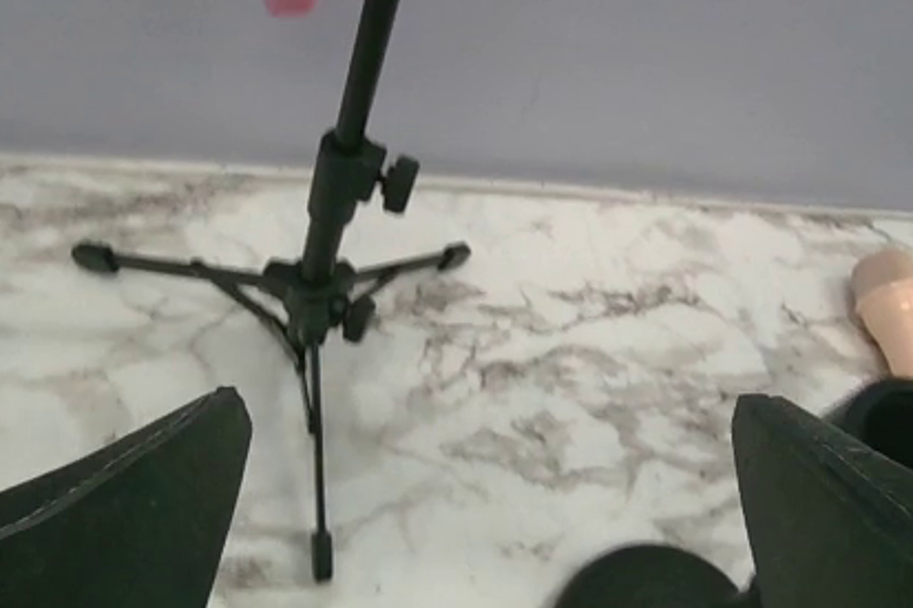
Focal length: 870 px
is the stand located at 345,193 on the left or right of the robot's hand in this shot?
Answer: left
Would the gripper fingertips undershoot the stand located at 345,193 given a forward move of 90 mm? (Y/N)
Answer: Y
